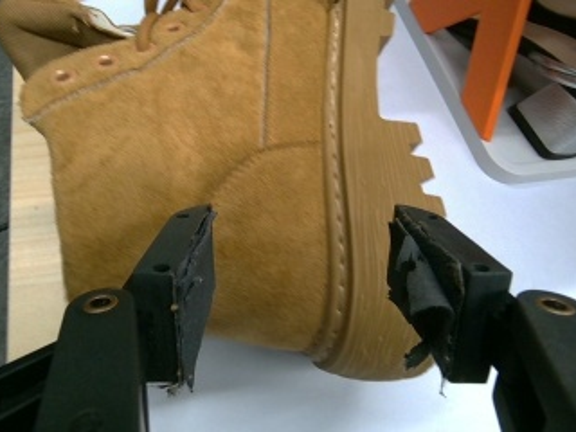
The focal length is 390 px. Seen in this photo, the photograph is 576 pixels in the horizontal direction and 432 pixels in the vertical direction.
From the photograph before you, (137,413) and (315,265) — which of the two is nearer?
(137,413)

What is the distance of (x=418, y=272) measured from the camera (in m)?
0.087

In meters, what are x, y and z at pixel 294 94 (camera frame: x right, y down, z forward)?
(0.002, -0.048, 0.154)

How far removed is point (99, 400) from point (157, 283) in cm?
2.5

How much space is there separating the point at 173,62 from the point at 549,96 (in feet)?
0.864

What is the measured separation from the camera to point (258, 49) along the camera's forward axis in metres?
0.154

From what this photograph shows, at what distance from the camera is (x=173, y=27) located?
0.154m

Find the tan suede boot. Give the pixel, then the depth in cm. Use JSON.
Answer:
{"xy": [247, 171], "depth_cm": 14.0}

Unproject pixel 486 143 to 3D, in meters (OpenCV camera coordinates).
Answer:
(0.141, -0.052, 0.282)

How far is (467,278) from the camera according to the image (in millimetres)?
73

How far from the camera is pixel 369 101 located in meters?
0.166

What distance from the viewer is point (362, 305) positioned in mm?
139

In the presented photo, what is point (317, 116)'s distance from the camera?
155 millimetres

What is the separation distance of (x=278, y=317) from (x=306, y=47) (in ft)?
0.358

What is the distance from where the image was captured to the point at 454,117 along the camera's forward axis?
0.303 metres

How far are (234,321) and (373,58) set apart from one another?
0.417 feet

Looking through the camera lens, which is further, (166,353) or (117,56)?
(117,56)
